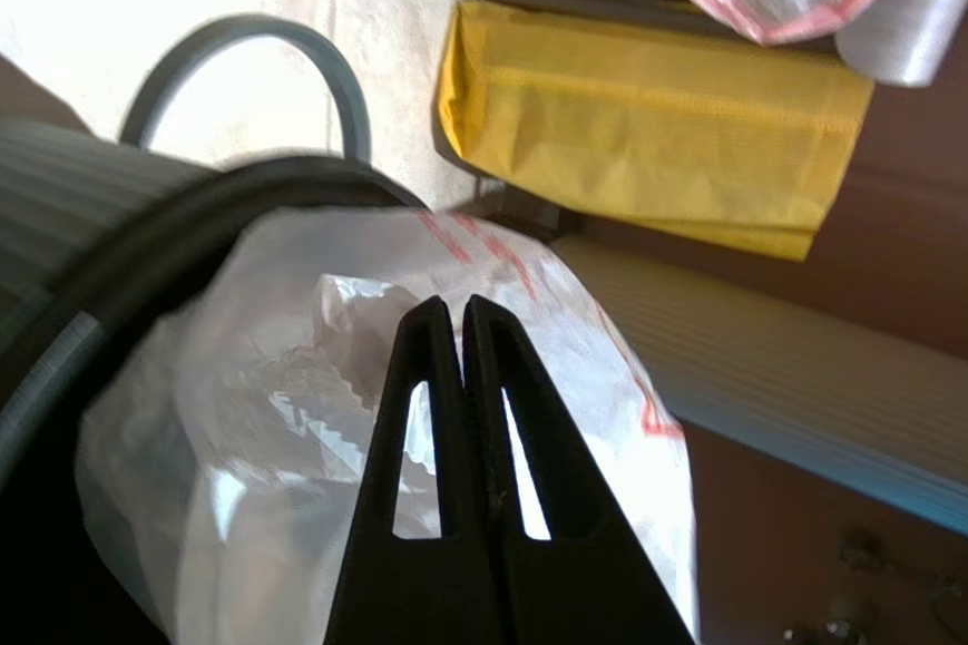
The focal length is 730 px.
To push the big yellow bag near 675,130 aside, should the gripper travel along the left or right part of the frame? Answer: right
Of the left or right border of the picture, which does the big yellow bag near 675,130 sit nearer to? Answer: right
